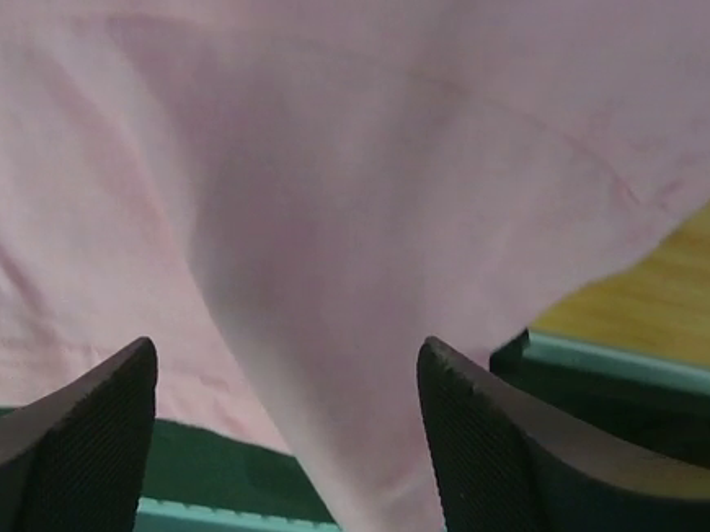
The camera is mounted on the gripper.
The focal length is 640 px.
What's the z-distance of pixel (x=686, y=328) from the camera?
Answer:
21 centimetres
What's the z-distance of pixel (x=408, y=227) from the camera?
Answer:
18 centimetres
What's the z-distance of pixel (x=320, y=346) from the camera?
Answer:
20 centimetres
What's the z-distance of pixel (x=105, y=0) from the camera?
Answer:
14 centimetres
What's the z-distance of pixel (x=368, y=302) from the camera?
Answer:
19 centimetres
